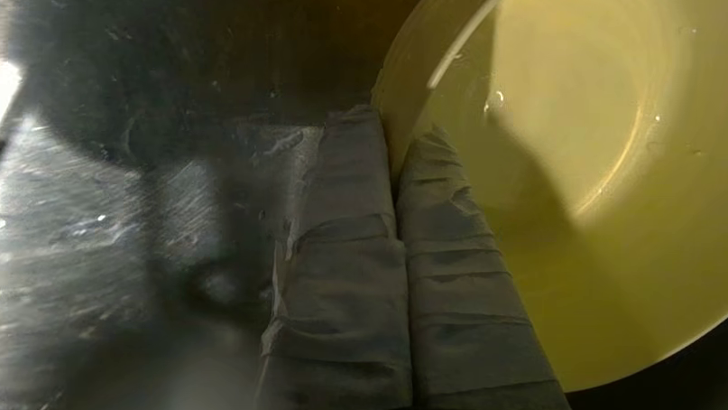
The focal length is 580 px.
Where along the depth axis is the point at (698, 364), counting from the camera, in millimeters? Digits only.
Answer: 314
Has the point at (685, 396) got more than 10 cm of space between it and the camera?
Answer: Yes
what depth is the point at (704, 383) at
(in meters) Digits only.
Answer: 0.314
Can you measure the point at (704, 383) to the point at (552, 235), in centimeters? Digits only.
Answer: 17.7
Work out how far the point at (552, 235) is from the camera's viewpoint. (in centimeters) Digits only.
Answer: 20.3
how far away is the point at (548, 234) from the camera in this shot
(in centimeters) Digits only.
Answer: 20.3
